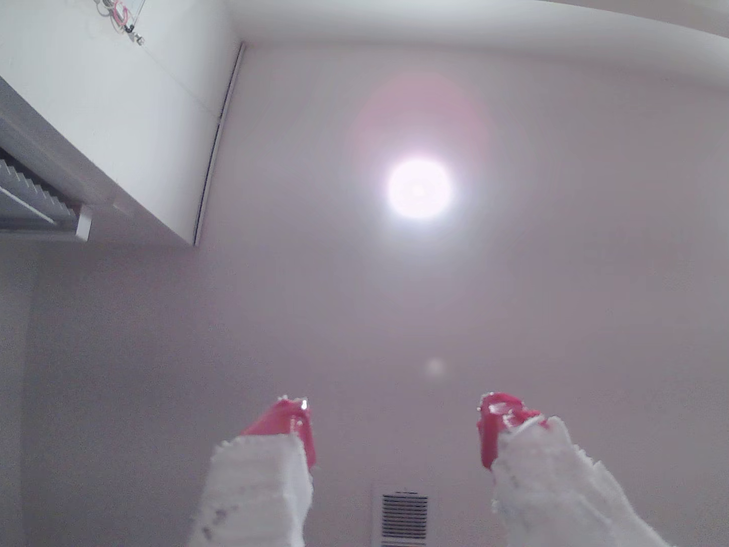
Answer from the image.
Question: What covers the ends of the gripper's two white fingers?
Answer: Glossy red or pink tips are on the ends of the white fingers.

Question: Looking at this photo, what's the depth of the point at (395, 286)?
Answer: 43.3 centimeters.

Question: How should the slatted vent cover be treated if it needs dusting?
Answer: Wipe the slats gently.

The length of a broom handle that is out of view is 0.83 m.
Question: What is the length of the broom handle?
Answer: The broom handle is 0.83 m long.

Question: Looking at this photo, what's the depth of the ceiling at (600, 315)?
Answer: 41.8 centimeters.

Question: Tell me the distance from the viewpoint to the point at (453, 359).
Answer: 41.9 centimeters.

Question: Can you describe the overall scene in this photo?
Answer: The camera looks up at a pale, greyish-pink surface with a bright round light shining on it. Two white gripper fingers reach in from the bottom, and a slatted vent shows between them. At the upper left there is a white structure with some wires at the top.

